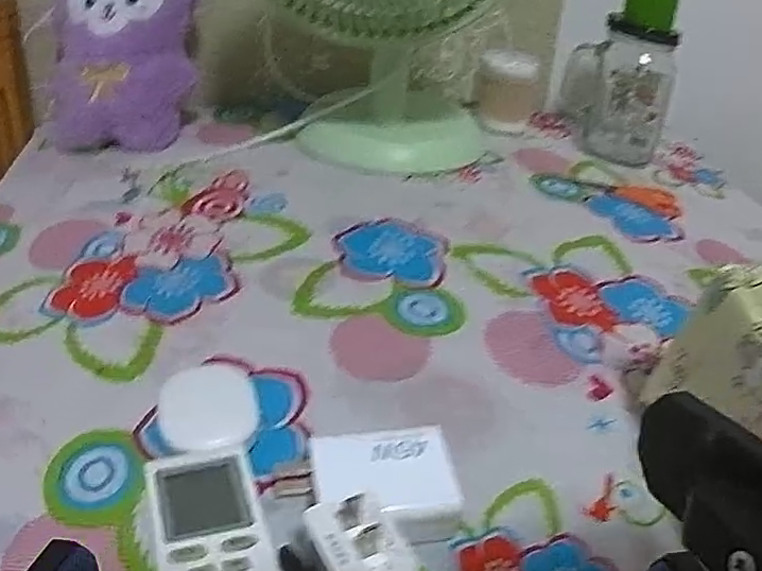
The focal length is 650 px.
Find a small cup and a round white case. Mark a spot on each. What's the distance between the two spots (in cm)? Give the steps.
Small cup: at (507, 86), depth ≈ 57.4 cm
Round white case: at (206, 411), depth ≈ 28.5 cm
Offset in the image plane ≈ 35.1 cm
Depth offset = 57.4 - 28.5 = 28.9 cm
Distance = √(offset in the image plane² + depth offset²) = √(35.1² + 28.9²) = 45.5 cm
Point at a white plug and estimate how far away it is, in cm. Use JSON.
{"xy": [359, 549], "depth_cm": 20.6}
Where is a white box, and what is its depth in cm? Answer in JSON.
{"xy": [390, 473], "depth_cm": 25.4}
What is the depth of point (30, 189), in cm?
47.4
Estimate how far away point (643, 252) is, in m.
0.451
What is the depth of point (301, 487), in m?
0.275
